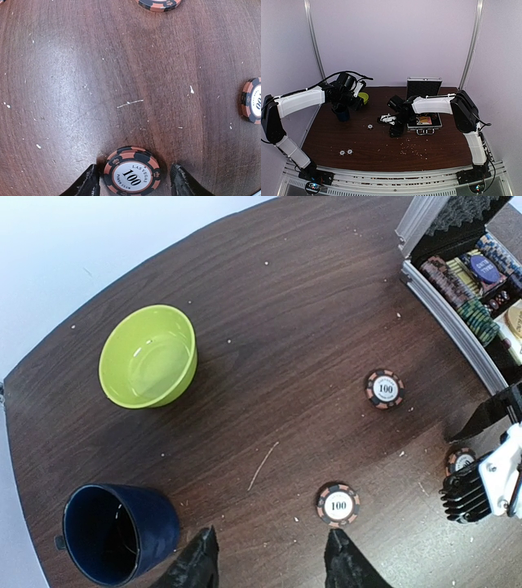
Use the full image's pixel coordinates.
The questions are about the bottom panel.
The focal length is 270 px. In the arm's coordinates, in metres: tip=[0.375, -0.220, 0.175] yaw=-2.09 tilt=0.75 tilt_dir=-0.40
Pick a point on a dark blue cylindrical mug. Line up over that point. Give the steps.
Dark blue cylindrical mug: at (159, 524)
Where the gripper would land: (290, 510)
Offset right in the picture ≈ -0.111 m
Offset up in the picture ≈ -0.016 m
Picture right, in the arm's axes = (cos(yaw), sin(yaw)) = (cos(-2.09), sin(-2.09)) = (-0.496, -0.868)
Picture up, in the arm's axes = (-sin(yaw), cos(yaw)) = (0.868, -0.496)
Move = offset right · picture right + offset up · picture up = -0.111 · (-0.496, -0.868) + (-0.016) · (0.868, -0.496) = (0.041, 0.104) m
New position = tip + move = (0.375, -0.220) + (0.041, 0.104) = (0.416, -0.116) m
Distance to move = √(0.041² + 0.104²) = 0.112 m
Already lined up (within 0.02 m)? 0.112 ≥ 0.02, so no
